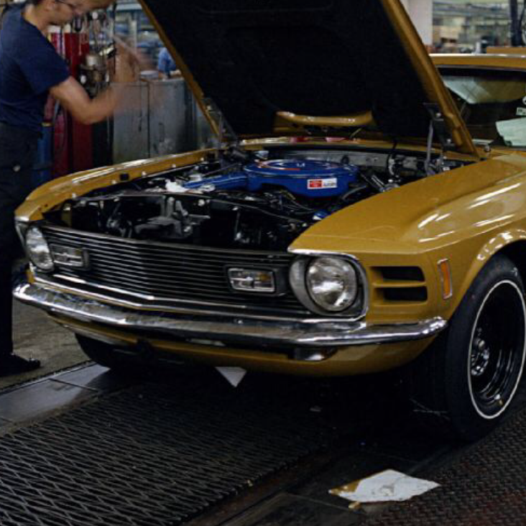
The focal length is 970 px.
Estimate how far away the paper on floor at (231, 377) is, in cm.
366.2
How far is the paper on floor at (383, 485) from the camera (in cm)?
332.8
